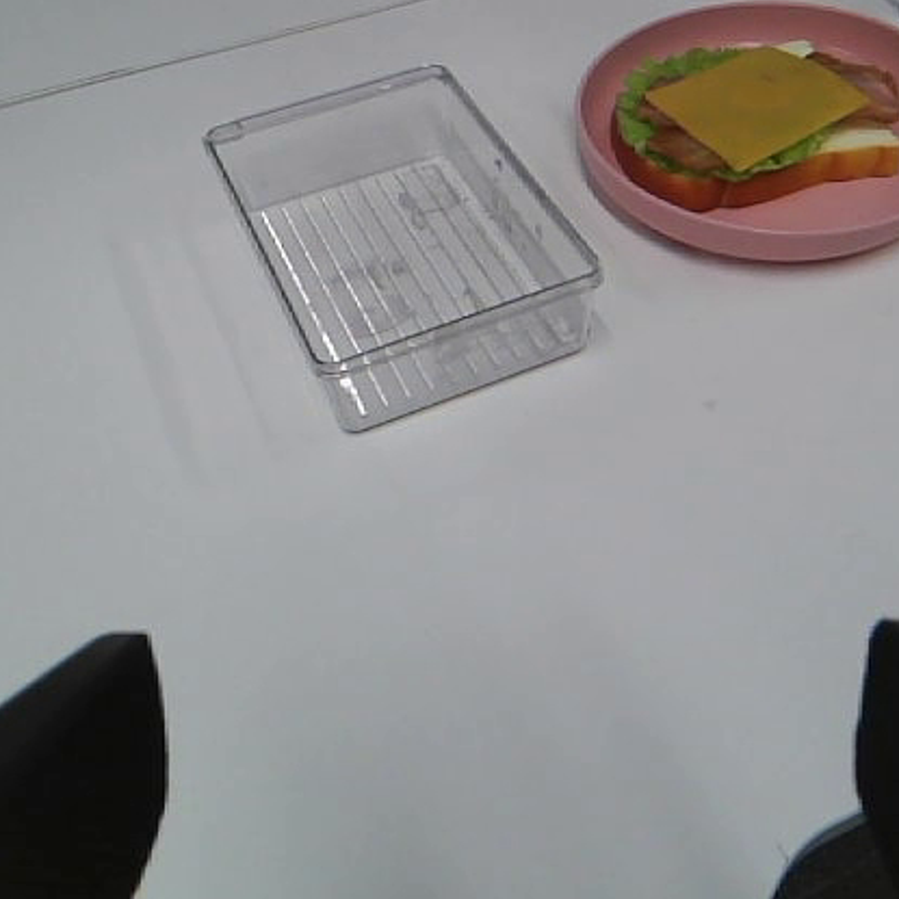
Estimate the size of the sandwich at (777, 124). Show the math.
Real size ≈ 15.0 cm
Edges: (613, 135), (898, 117)
Apparent size = √((898 - 613)² + (135 - 117)²) = 286 px
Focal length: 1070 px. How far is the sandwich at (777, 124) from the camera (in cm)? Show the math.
Distance from the camera = focal length · real size / apparent size = 1070 · 15.0 / 286 = 56.1 cm
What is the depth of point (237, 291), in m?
0.536
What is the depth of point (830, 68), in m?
0.589
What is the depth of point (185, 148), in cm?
61.7
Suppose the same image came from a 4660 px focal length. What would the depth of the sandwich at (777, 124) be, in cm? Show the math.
Distance from the camera = focal length · real size / apparent size = 4660 · 15.0 / 286 = 244.4 cm
